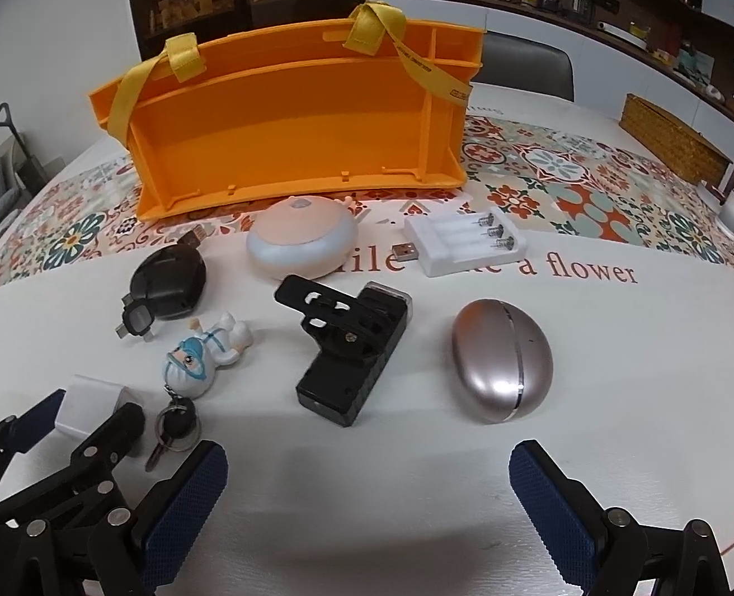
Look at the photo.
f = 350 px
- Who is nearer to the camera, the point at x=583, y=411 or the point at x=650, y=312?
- The point at x=583, y=411.
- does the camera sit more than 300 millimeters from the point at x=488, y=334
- No.
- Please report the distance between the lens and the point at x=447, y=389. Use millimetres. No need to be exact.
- 163 millimeters.
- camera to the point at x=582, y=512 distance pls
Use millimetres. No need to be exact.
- 61 millimeters.
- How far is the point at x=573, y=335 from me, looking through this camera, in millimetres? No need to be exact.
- 184 millimeters.
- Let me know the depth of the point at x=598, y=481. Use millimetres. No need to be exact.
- 124 millimeters.
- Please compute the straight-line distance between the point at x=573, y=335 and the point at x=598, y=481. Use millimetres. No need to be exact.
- 90 millimeters.
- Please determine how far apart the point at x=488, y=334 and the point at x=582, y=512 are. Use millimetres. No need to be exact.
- 97 millimeters.
